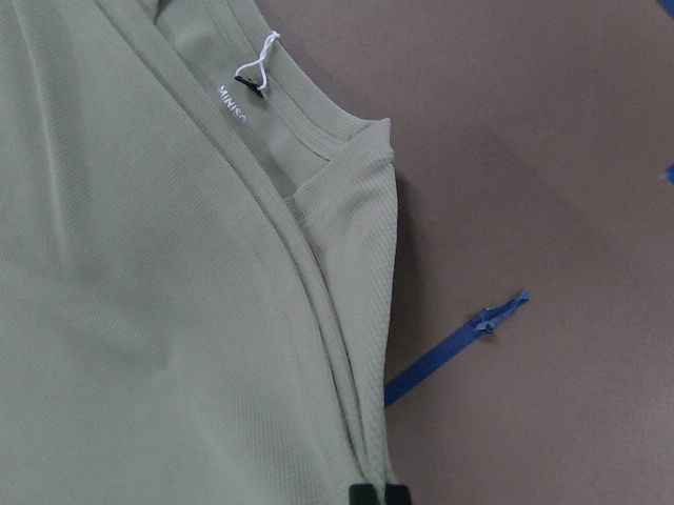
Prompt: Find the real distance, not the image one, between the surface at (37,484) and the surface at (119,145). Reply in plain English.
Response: Roughly 20.9cm in a straight line.

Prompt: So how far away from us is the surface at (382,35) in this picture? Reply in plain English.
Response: It's 27.1cm away.

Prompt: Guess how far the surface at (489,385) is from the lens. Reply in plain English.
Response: Somewhere near 25.5cm.

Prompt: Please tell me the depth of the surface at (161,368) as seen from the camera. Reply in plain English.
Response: Estimated at 27.9cm.

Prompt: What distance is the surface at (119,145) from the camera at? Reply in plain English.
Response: Estimated at 29.1cm.

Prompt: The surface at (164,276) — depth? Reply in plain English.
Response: It's roughly 28.1cm from the lens.

